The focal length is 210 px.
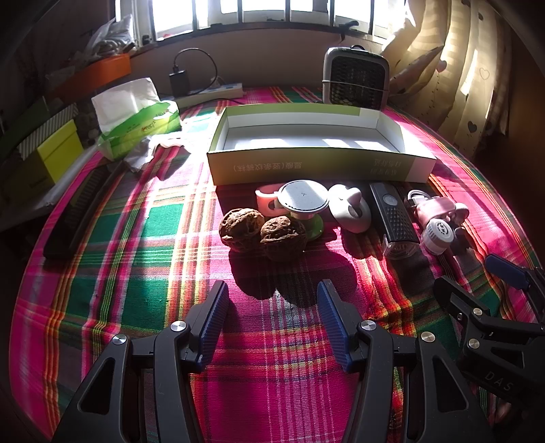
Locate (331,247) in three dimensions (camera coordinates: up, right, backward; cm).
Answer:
(-1.1, 4.2, -14.5)

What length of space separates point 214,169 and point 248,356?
0.482ft

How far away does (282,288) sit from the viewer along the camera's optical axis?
12.6 cm

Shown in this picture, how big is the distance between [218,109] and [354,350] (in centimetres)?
42.4

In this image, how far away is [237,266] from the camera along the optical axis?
137mm

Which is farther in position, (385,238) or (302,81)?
(302,81)

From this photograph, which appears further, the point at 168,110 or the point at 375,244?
the point at 168,110

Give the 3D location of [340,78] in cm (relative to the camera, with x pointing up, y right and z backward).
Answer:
(25.9, 11.5, -27.1)

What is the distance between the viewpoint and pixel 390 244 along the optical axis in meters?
0.12

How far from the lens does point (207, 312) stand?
8.7cm

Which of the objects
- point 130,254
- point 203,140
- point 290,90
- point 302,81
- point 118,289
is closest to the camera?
point 118,289

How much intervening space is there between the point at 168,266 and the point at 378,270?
5.86 inches

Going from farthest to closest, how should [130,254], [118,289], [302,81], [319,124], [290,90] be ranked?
[302,81] > [290,90] > [319,124] > [130,254] > [118,289]

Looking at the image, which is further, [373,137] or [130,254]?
[373,137]

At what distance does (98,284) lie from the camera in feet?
0.41

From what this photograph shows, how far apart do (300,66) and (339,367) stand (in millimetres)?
698

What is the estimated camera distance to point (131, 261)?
13.9cm

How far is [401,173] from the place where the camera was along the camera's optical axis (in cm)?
18.5

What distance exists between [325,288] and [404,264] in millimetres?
76

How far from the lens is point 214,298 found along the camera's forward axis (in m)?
0.10

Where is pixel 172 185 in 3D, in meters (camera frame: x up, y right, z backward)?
(0.047, -0.103, -0.196)

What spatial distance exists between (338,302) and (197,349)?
65mm

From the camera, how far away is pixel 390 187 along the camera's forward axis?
0.511ft
